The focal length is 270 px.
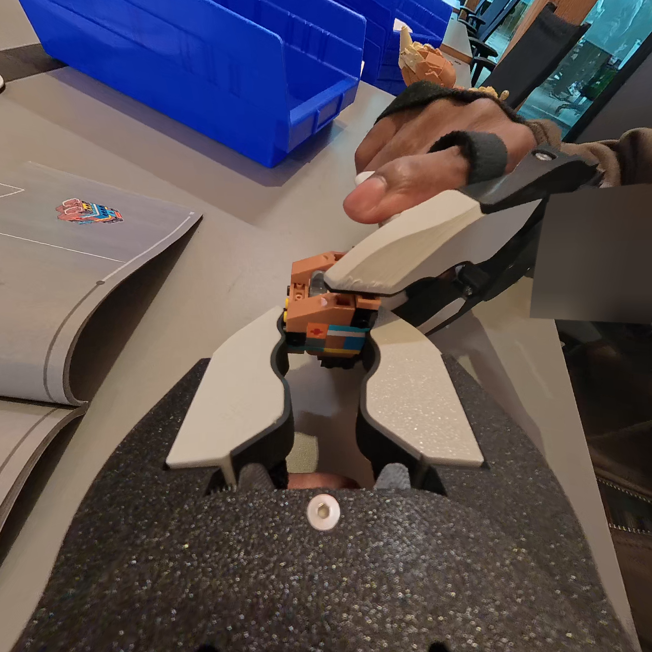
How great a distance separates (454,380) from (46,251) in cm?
20.1

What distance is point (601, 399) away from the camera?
0.819 ft

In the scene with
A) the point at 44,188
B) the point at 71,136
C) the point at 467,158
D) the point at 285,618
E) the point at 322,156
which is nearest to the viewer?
the point at 285,618

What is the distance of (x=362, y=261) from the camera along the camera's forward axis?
87mm

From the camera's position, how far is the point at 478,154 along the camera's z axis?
9.5cm

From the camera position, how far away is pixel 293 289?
0.11 m

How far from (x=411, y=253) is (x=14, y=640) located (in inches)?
7.54

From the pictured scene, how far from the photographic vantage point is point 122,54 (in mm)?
254

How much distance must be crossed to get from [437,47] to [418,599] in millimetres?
964

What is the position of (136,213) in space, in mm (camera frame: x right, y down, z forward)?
(-138, -82, 200)

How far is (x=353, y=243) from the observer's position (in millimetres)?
262

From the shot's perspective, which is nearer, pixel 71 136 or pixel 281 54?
pixel 281 54

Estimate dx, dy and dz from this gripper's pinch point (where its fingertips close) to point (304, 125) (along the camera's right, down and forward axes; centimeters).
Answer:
(-2.1, -18.9, 12.7)

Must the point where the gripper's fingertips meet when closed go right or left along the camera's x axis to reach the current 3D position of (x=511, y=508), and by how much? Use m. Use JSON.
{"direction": "right", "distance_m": 0.037}

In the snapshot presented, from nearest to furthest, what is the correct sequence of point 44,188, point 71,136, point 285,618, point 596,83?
point 285,618 → point 44,188 → point 71,136 → point 596,83

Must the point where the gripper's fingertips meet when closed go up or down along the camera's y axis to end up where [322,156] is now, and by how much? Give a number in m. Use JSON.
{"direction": "up", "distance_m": 0.196}

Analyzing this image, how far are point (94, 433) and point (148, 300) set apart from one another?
0.265ft

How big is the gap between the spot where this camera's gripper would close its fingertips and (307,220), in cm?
14.9

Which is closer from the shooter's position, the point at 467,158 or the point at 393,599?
the point at 393,599

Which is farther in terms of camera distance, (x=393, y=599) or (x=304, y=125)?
(x=304, y=125)

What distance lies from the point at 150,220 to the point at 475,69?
2.39 m

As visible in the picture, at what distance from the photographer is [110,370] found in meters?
0.15

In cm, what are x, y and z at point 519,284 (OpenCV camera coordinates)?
(21.3, -4.6, 30.1)

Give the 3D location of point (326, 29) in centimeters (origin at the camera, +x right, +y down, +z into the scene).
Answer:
(0.0, -36.3, 33.5)

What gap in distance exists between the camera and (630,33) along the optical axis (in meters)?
3.33

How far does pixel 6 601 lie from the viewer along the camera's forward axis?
0.10 m

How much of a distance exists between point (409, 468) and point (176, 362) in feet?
0.47
